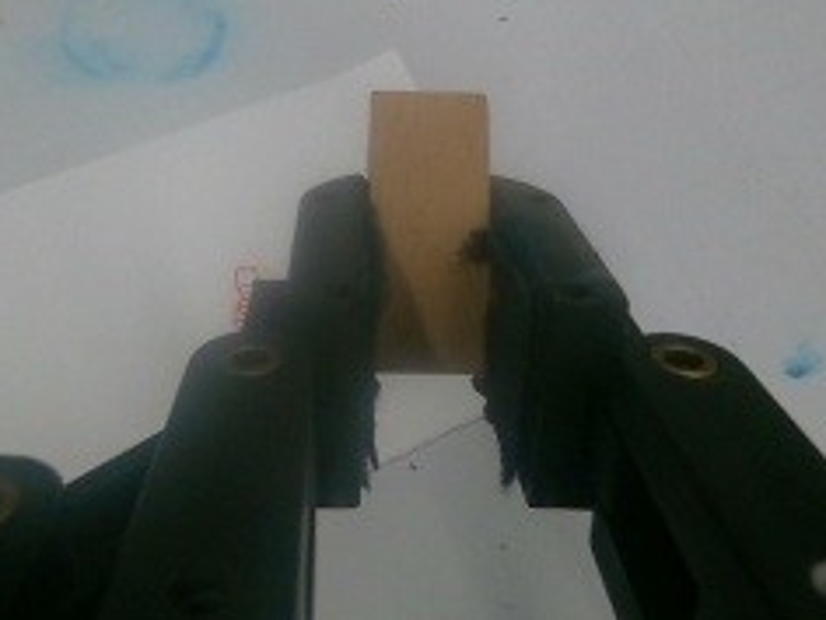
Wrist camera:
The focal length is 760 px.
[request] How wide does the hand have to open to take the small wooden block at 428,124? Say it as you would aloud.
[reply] twelve millimetres
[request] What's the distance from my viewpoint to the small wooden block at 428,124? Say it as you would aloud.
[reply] ninety-seven millimetres
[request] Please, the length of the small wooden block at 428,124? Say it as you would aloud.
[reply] thirty-five millimetres
